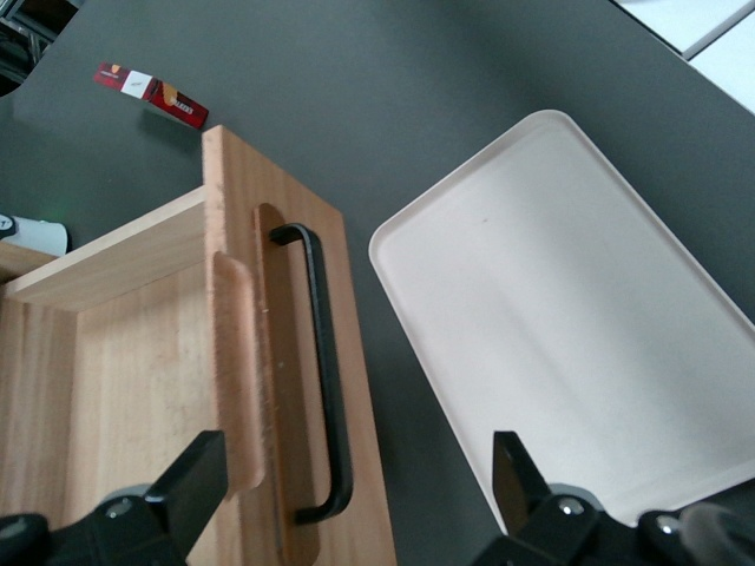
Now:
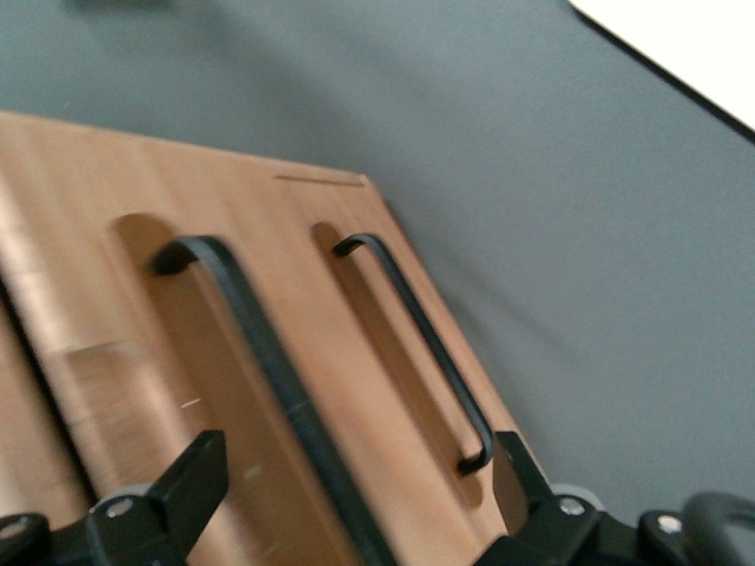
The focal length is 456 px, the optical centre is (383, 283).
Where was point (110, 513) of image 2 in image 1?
on the gripper
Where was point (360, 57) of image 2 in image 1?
hidden
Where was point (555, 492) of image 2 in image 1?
on the gripper
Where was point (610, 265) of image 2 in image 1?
hidden
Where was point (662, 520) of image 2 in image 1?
on the gripper
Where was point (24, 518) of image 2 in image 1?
on the gripper
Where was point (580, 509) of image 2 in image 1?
on the gripper
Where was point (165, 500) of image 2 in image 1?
on the gripper
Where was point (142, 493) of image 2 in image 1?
on the gripper
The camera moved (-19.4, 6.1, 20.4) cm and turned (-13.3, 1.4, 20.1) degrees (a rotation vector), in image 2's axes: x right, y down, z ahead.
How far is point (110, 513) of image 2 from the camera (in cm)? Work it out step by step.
In image 1: it moves with the camera, so can't triangulate
Depth by eye ≈ 9.4 cm
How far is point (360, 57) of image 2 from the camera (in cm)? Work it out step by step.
In image 1: hidden, so can't triangulate
Depth by eye ≈ 42.0 cm
